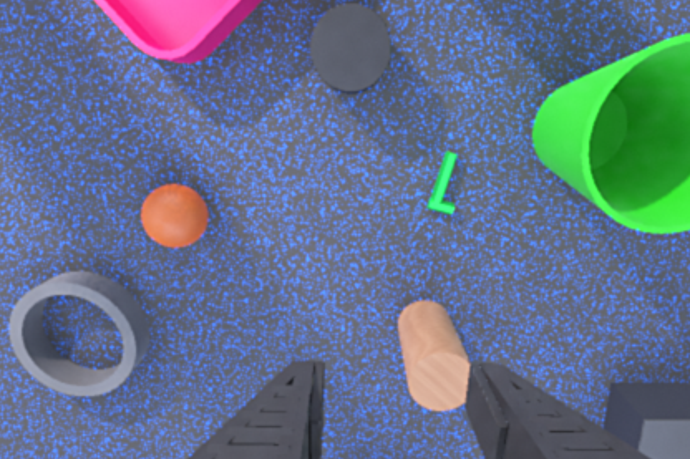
the cup depth along approach from fingertips	21.7 centimeters
the roll of tape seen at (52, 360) depth along approach from fingertips	24.7 centimeters
the ball depth along approach from fingertips	21.7 centimeters
the hex key depth along approach from fingertips	24.7 centimeters
the cylinder seen at (350, 47) depth along approach from fingertips	22.6 centimeters
the cylinder seen at (433, 357) depth along approach from fingertips	17.1 centimeters
